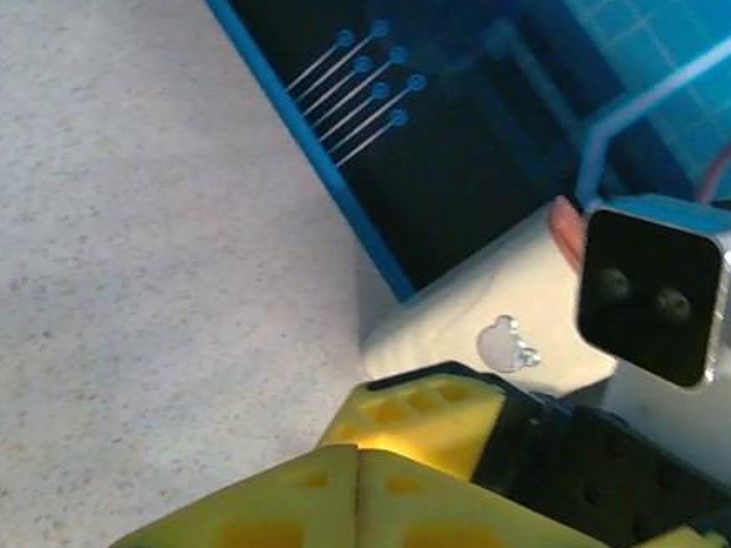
As seen in the photo, which lies farther from the camera: the surface at [283, 145] or the surface at [298, 395]?
Answer: The surface at [283, 145].
distance camera the surface at [452, 342]
Answer: Around 20.7 inches.
Give me the difference in range between the surface at [37, 237] and the surface at [365, 505], the first being farther.
Answer: Around 11.7 inches.
what depth is the surface at [718, 278] at
Answer: Around 6.0 inches.
What's the length of the vector from the surface at [365, 505] to the surface at [452, 342]?
Answer: Around 18.1 inches.
